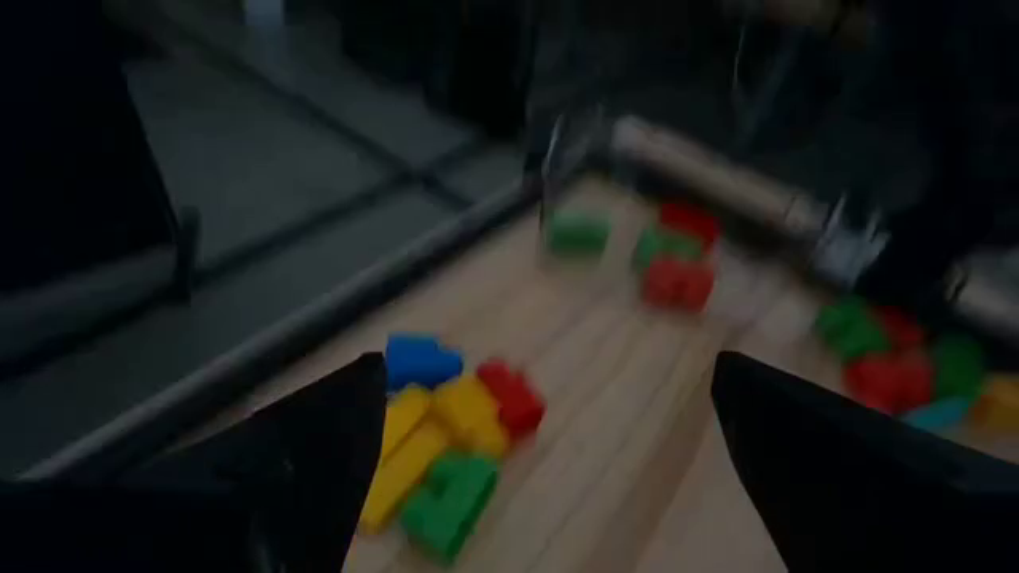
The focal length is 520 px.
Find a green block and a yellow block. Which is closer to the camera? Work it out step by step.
Green block: pixel (440, 514), depth ≈ 30.1 cm
Yellow block: pixel (465, 406), depth ≈ 35.5 cm
Comparison: 30.1 < 35.5
Closer: green block
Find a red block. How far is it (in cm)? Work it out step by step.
Pixel: (521, 405)
Opposite edges: (488, 361), (534, 430)
Span in pixels = √((534 - 488)² + (430 - 361)²) = 83 px
Physical span ≈ 6.0 cm
Depth = focal length · physical span / span in pixels = 520 · 6.0 / 83 = 37.6 cm
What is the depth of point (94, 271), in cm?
148.0
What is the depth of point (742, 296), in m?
0.538
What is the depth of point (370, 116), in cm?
239.7
